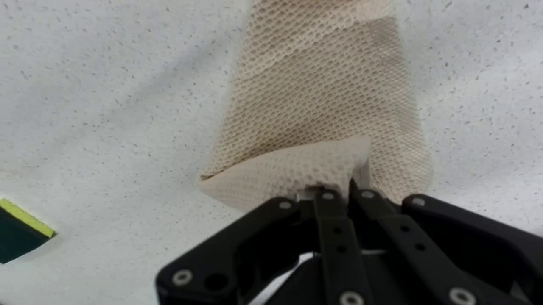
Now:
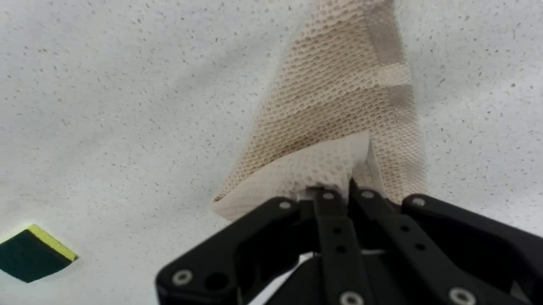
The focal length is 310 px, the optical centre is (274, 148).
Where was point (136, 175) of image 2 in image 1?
[112, 136]
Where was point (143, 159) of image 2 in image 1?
[118, 116]
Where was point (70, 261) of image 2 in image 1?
[47, 237]
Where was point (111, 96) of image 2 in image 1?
[76, 41]
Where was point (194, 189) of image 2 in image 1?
[178, 149]
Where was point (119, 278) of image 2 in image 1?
[103, 254]
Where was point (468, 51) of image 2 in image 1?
out of view
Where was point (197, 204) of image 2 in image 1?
[181, 166]
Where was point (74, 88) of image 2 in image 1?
[33, 32]
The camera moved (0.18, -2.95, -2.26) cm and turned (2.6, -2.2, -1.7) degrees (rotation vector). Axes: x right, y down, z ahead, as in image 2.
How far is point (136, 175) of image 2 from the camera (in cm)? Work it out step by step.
In image 1: (112, 136)
Lens distortion: small
Corrected for the turn = (112, 136) rotated by (-2.6, 2.2, 1.7) degrees = (127, 146)
Disparity in y = 146 - 175 = -29 px
Pixels from centre = 146 - 148 = -2 px
Depth = (focal length · move down - pixels from centre · move ahead) / disparity = (310 · (-2.95) - (-2) · (-2.26)) / (-29) = (-914.5 - 4.52) / (-29) = -919.02 / (-29) = 31.7 cm
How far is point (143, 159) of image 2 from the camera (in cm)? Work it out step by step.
In image 1: (118, 116)
Lens distortion: small
Corrected for the turn = (118, 116) rotated by (-2.6, 2.2, 1.7) degrees = (134, 126)
Disparity in y = 126 - 159 = -33 px
Pixels from centre = 126 - 148 = -22 px
Depth = (focal length · move down - pixels from centre · move ahead) / disparity = (310 · (-2.95) - (-22) · (-2.26)) / (-33) = (-914.5 - 49.72) / (-33) = -964.22 / (-33) = 29.2 cm
